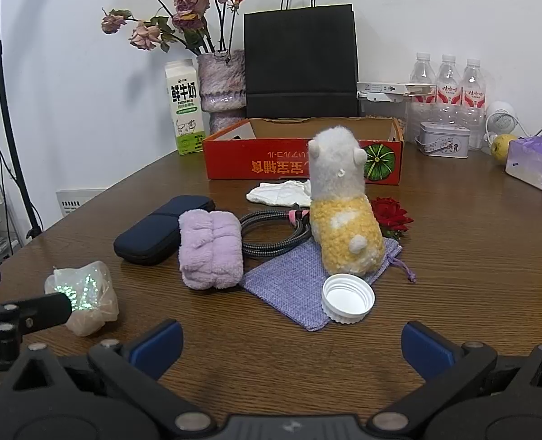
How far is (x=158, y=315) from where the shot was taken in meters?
0.27

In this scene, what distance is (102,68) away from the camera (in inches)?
37.09

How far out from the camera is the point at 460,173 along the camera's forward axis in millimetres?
538

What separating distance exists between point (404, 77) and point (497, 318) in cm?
66.6

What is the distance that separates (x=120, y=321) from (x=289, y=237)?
0.606 ft

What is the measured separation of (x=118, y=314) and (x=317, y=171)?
219 mm

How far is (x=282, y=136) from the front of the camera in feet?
2.42

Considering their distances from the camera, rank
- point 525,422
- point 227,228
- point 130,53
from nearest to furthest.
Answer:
1. point 525,422
2. point 227,228
3. point 130,53

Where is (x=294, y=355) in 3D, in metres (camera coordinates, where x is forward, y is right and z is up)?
(0.220, 0.015, -0.094)

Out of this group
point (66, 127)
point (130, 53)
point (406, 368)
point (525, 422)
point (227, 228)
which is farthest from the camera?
point (66, 127)

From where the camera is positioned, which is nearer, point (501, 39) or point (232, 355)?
point (232, 355)

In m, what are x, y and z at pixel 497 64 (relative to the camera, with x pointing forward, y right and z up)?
(0.612, 0.535, 0.391)

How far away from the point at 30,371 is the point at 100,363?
0.84 inches

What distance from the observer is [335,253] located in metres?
0.27

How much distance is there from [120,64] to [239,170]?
70.4 centimetres

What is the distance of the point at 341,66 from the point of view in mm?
648

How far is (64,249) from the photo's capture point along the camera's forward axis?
40.6 centimetres

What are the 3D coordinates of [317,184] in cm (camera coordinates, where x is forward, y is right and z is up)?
(29.8, 4.1, 3.2)

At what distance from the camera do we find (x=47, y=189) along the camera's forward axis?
127.3 centimetres

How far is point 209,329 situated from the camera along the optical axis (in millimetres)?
252

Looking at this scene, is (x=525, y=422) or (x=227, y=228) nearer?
(x=525, y=422)

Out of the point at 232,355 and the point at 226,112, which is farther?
the point at 226,112

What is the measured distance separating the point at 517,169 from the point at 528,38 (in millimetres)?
395
